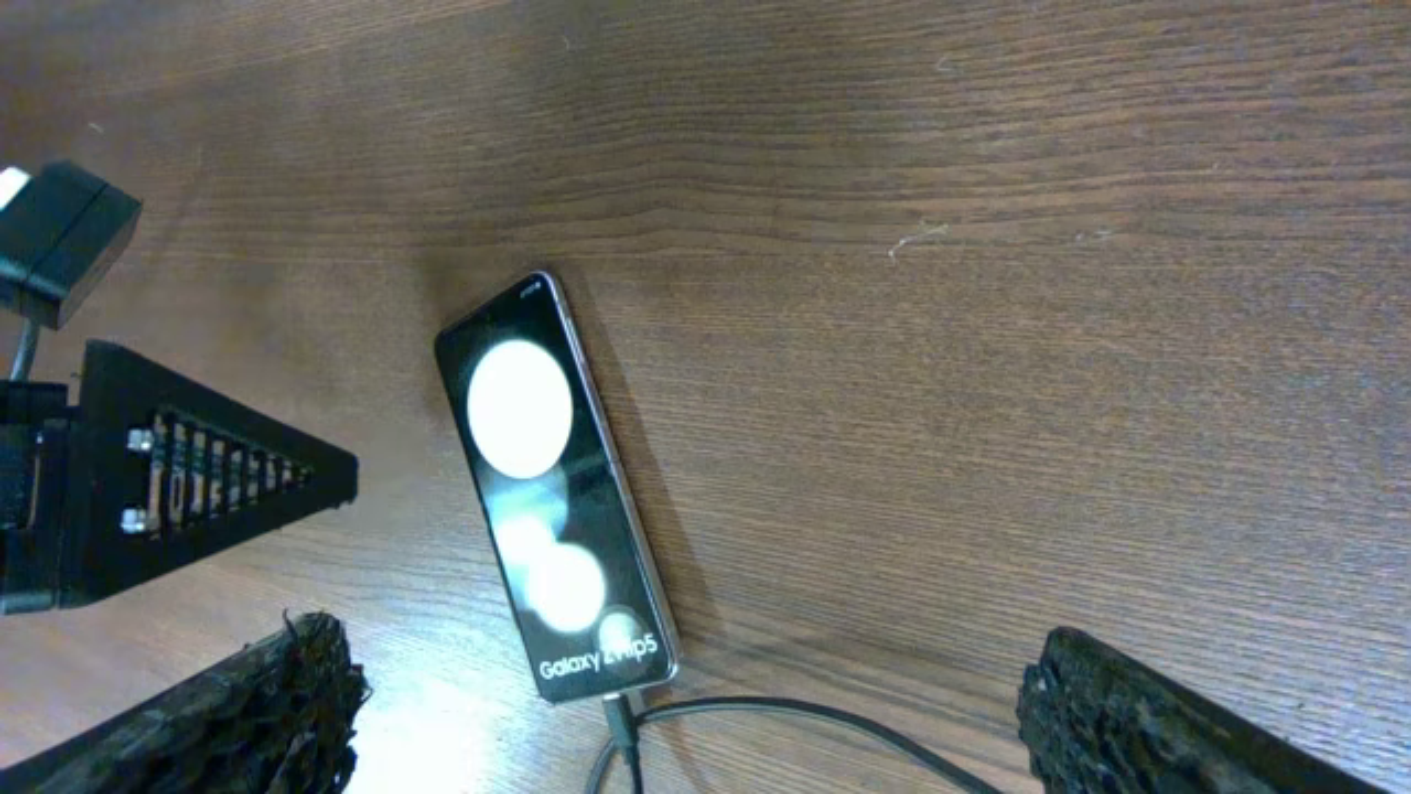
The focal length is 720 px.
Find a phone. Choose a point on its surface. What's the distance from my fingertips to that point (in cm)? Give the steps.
Where the fingertips would meet: pixel (697, 657), depth ≈ 9.5 cm
Phone: pixel (589, 607), depth ≈ 27.5 cm
Forward = object depth - fingertip depth = 27.5 - 9.5 = 18.0 cm
Right of the fingertips ≈ -4.2 cm
Down from the fingertips ≈ 4.7 cm
Straight-line distance = √(forward² + right² + down²) = √(18.0² + (-4.2)² + 4.7²) = 19.1 cm
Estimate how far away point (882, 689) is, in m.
0.235
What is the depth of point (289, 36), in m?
0.365
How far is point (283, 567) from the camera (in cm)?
38.6
